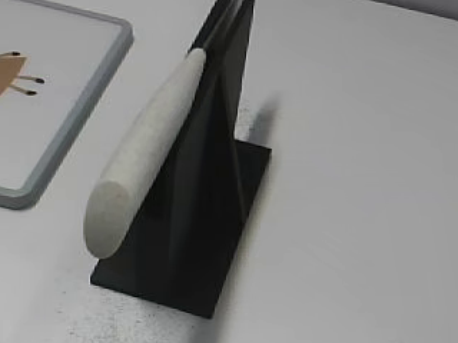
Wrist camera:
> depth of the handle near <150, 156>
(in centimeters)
roughly 29.4 cm
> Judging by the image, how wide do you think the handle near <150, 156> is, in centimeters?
roughly 2.0 cm
